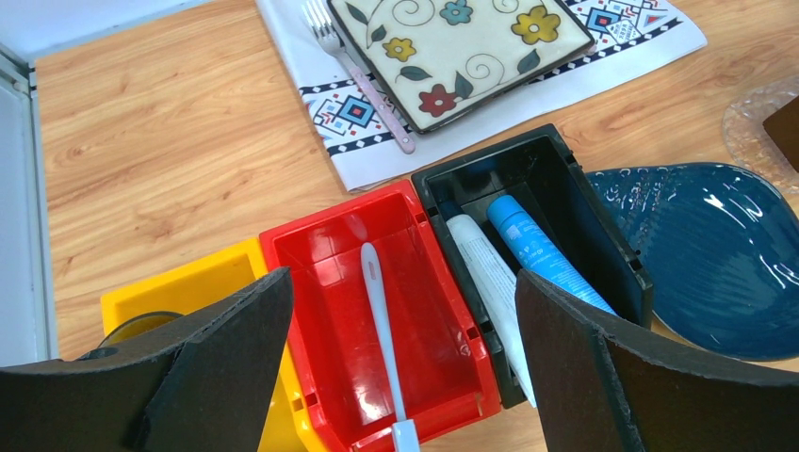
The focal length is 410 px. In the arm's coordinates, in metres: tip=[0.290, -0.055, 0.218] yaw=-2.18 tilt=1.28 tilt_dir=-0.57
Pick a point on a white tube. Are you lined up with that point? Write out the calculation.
White tube: pixel (492, 275)
Spot straight below the gripper: (427, 343)
Offset right in the picture ~ 0.052 m
Offset up in the picture ~ 0.046 m
Picture right, in the arm's axes = (cos(yaw), sin(yaw)) = (cos(-2.18), sin(-2.18)) = (-0.572, -0.820)
Picture up, in the arm's axes = (-sin(yaw), cos(yaw)) = (0.820, -0.572)
Move = offset right * picture right + offset up * picture up = 0.052 * (-0.572, -0.820) + 0.046 * (0.820, -0.572) = (0.008, -0.069) m
Target = tip + move = (0.290, -0.055) + (0.008, -0.069) = (0.298, -0.124) m
Distance to move = sqrt(0.008**2 + (-0.069)**2) = 0.069 m
Lined up (within 0.02 m)? 0.069 >= 0.02, so no
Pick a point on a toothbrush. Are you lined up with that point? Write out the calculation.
Toothbrush: pixel (403, 428)
Spot straight below the gripper: (427, 343)
Offset right in the picture ~ -0.013 m
Offset up in the picture ~ -0.060 m
Picture right, in the arm's axes = (cos(yaw), sin(yaw)) = (cos(-2.18), sin(-2.18)) = (-0.572, -0.820)
Picture up, in the arm's axes = (-sin(yaw), cos(yaw)) = (0.820, -0.572)
Move = offset right * picture right + offset up * picture up = -0.013 * (-0.572, -0.820) + (-0.060) * (0.820, -0.572) = (-0.042, 0.045) m
Target = tip + move = (0.290, -0.055) + (-0.042, 0.045) = (0.248, -0.010) m
Distance to move = sqrt((-0.042)**2 + 0.045**2) = 0.062 m
Lined up (within 0.02 m)? 0.062 >= 0.02, so no
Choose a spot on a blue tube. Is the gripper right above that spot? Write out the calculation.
Blue tube: pixel (539, 256)
Spot straight below the gripper: (427, 343)
Offset right in the picture ~ 0.089 m
Offset up in the picture ~ 0.061 m
Picture right, in the arm's axes = (cos(yaw), sin(yaw)) = (cos(-2.18), sin(-2.18)) = (-0.572, -0.820)
Picture up, in the arm's axes = (-sin(yaw), cos(yaw)) = (0.820, -0.572)
Move = offset right * picture right + offset up * picture up = 0.089 * (-0.572, -0.820) + 0.061 * (0.820, -0.572) = (-0.001, -0.108) m
Target = tip + move = (0.290, -0.055) + (-0.001, -0.108) = (0.289, -0.163) m
Distance to move = sqrt((-0.001)**2 + (-0.108)**2) = 0.108 m
Lined up (within 0.02 m)? 0.108 >= 0.02, so no
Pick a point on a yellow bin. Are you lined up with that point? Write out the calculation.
Yellow bin: pixel (181, 291)
Spot straight below the gripper: (427, 343)
Offset right in the picture ~ -0.183 m
Offset up in the picture ~ 0.030 m
Picture right, in the arm's axes = (cos(yaw), sin(yaw)) = (cos(-2.18), sin(-2.18)) = (-0.572, -0.820)
Picture up, in the arm's axes = (-sin(yaw), cos(yaw)) = (0.820, -0.572)
Move = offset right * picture right + offset up * picture up = -0.183 * (-0.572, -0.820) + 0.030 * (0.820, -0.572) = (0.129, 0.133) m
Target = tip + move = (0.290, -0.055) + (0.129, 0.133) = (0.419, 0.078) m
Distance to move = sqrt(0.129**2 + 0.133**2) = 0.185 m
Lined up (within 0.02 m)? 0.185 >= 0.02, so no
